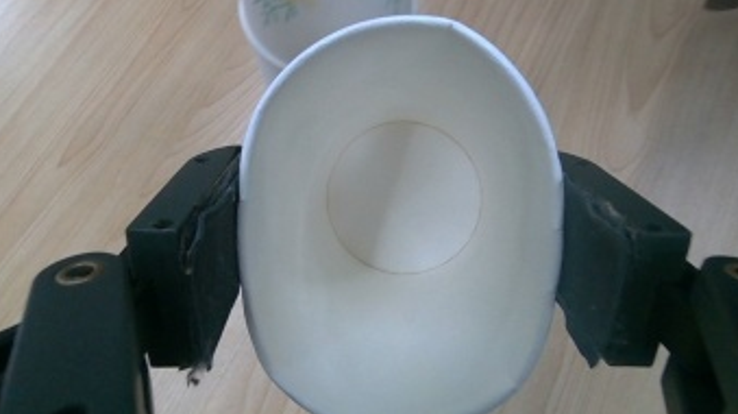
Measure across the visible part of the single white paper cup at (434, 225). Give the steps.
Physical span ≈ 6.2 cm
Opposite edges: (240, 225), (560, 225)
Apparent span = 560 − 240 = 320 px
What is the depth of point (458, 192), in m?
0.115
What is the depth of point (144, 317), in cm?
7.4
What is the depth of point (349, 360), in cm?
9.7
